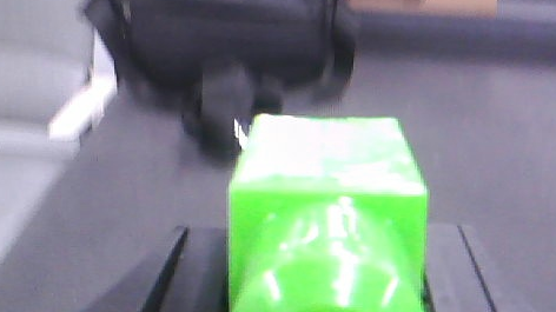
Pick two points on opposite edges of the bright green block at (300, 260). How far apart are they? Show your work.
Physical span ~ 3.0 cm
Opposite edges: (230, 260), (423, 260)
Span in pixels = 423 - 230 = 193 px
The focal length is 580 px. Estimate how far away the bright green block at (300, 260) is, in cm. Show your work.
Depth = focal length * physical span / span in pixels = 580 * 3.0 / 193 = 9.0 cm
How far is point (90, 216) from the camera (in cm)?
57.3
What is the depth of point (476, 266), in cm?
9.6
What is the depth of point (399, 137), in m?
0.114
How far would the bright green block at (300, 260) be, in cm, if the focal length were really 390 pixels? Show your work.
Depth = focal length * physical span / span in pixels = 390 * 3.0 / 193 = 6.1 cm
